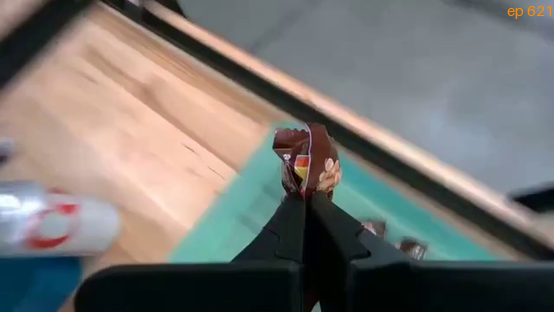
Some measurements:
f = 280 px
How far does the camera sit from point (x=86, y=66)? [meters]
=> 0.412 metres.
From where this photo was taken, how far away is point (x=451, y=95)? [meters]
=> 1.208 metres.
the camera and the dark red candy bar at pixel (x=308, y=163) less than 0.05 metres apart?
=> No.
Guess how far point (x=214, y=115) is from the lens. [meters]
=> 0.357 metres.
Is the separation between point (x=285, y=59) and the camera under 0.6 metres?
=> No.
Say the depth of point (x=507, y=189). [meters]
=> 1.065 metres.
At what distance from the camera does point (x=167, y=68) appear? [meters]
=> 0.390 metres.
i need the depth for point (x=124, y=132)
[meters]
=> 0.367 metres.
